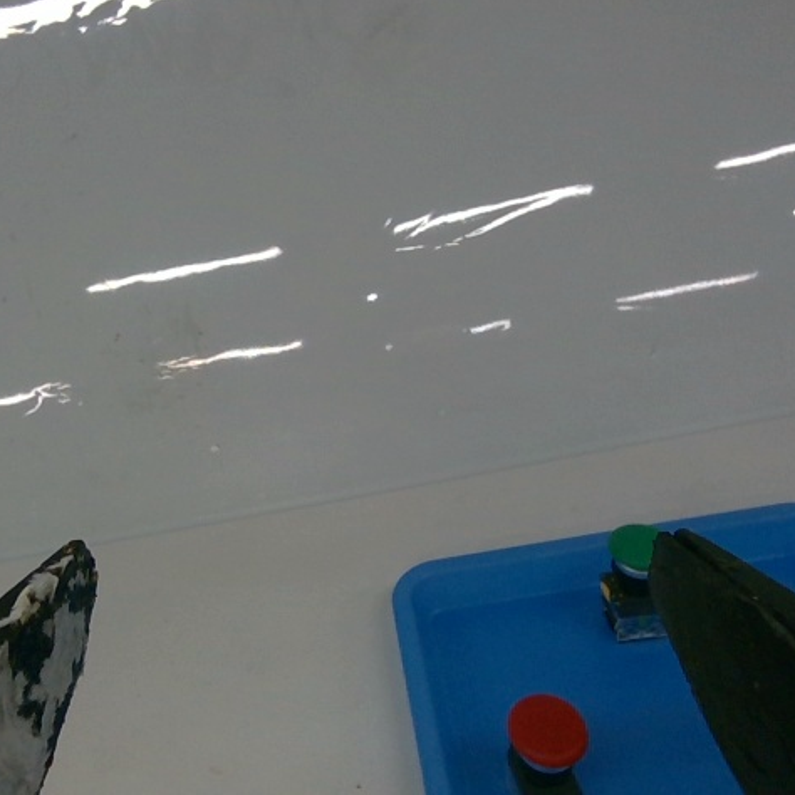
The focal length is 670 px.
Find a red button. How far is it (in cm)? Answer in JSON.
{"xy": [547, 728], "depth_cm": 33.2}
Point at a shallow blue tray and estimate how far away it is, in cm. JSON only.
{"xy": [502, 626], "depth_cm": 47.7}
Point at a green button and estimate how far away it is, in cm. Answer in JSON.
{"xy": [629, 542], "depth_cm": 42.5}
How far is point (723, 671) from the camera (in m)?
0.09
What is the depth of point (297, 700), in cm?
46.2
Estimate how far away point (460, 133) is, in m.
0.61
